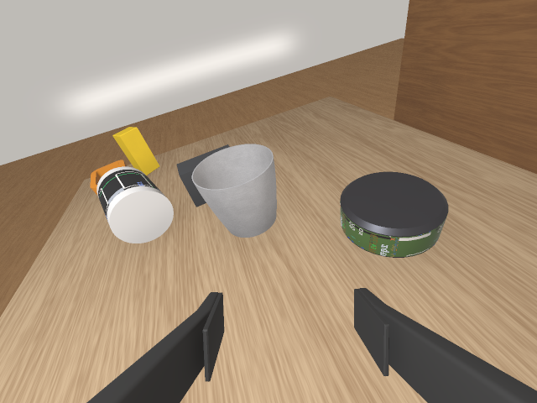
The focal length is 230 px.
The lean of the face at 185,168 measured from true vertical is 89°.
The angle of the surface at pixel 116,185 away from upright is 82°.
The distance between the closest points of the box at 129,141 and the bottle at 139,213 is 2.1 inches.
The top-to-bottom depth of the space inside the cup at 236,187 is 2.8 inches.
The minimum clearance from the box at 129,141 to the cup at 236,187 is 8.6 inches.
